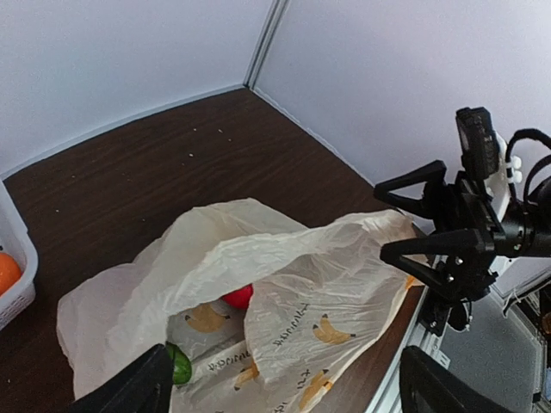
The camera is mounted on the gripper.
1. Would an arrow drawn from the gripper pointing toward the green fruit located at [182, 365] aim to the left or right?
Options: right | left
left
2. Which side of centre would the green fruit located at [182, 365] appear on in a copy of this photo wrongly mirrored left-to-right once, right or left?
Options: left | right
right
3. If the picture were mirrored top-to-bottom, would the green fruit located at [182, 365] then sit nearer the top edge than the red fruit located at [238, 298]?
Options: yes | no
yes
